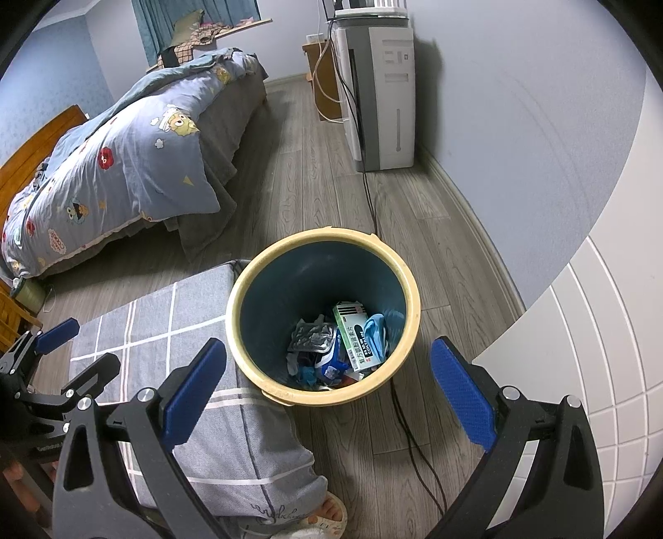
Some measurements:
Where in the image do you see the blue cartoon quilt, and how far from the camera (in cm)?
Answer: [124, 166], 52.3cm
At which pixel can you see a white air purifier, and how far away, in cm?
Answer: [385, 91], 66.7cm
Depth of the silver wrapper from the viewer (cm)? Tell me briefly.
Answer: Relative to the camera, the silver wrapper sits at a depth of 47.9cm.
